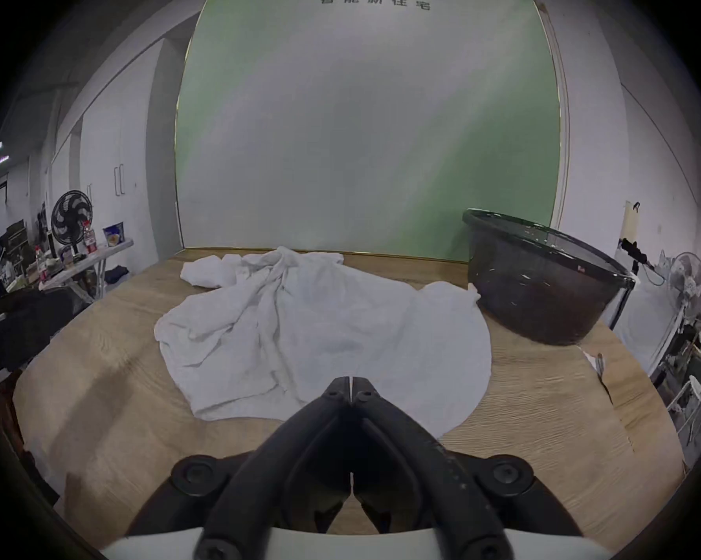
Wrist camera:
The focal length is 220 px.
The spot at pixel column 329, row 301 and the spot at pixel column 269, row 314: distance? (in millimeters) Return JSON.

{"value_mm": 87}

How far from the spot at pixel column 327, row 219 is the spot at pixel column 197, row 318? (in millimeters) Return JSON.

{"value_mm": 382}

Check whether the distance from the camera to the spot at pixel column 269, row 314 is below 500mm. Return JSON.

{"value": true}

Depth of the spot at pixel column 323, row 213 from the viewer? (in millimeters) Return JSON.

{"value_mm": 538}

